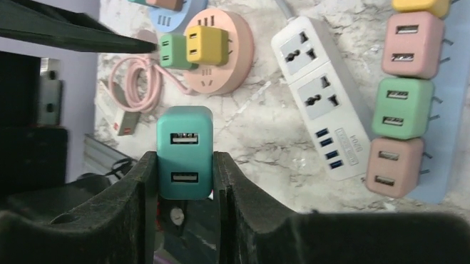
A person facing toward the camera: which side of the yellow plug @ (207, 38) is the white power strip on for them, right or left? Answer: left
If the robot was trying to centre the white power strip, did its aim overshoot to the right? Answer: no
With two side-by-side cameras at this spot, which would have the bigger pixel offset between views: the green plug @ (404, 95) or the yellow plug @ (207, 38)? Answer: the green plug
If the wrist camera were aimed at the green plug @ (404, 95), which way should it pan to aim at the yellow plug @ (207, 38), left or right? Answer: left
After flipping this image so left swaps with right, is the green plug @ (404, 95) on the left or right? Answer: left
